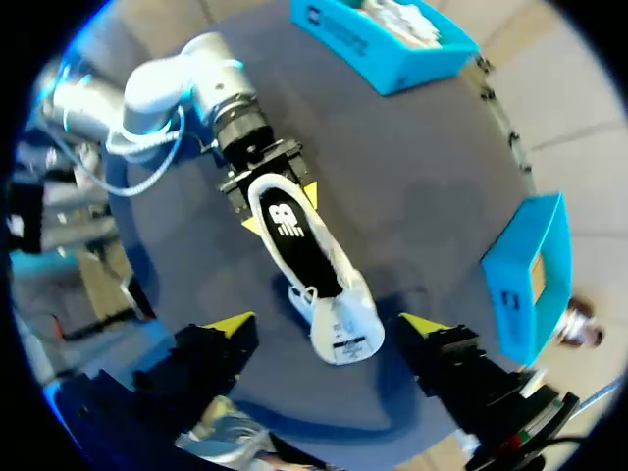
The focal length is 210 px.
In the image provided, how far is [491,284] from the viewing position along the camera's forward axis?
36.4 cm

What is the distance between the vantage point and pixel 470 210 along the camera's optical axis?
0.364 meters

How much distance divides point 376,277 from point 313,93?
0.364 meters

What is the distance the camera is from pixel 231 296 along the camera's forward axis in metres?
0.321

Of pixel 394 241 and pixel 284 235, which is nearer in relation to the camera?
pixel 284 235

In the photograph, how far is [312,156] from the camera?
32.8 centimetres

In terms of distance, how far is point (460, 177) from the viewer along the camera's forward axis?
1.178 ft

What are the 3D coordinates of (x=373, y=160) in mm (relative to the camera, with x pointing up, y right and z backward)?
(143, 79, -339)

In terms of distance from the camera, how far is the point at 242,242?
0.321 metres

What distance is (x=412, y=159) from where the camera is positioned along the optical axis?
34.6cm

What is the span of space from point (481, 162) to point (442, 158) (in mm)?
132

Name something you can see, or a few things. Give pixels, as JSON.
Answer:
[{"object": "shoe", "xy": [328, 285]}]

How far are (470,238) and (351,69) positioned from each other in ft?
1.463

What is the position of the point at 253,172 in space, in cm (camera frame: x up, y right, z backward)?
(9.8, -10.6, -26.8)

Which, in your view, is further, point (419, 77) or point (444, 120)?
point (444, 120)

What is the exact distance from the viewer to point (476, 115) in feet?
1.186

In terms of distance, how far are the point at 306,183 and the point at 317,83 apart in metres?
0.233

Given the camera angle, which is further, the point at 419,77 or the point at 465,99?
the point at 465,99
